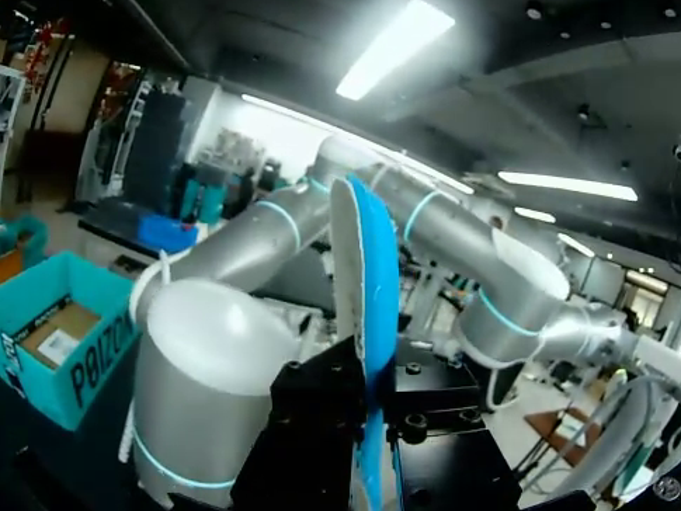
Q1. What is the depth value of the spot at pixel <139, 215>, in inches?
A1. It's 51.6 inches away.

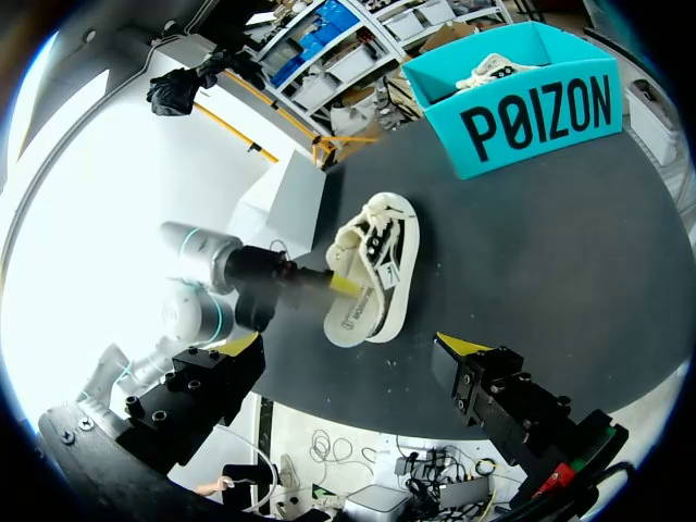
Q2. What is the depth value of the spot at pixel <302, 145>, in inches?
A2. It's 85.9 inches away.

